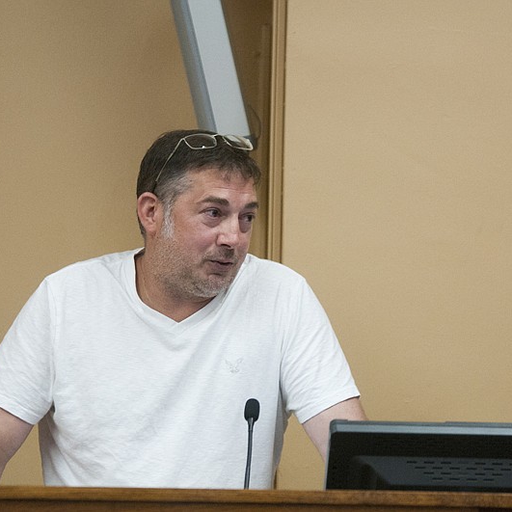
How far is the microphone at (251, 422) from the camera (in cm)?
634.0
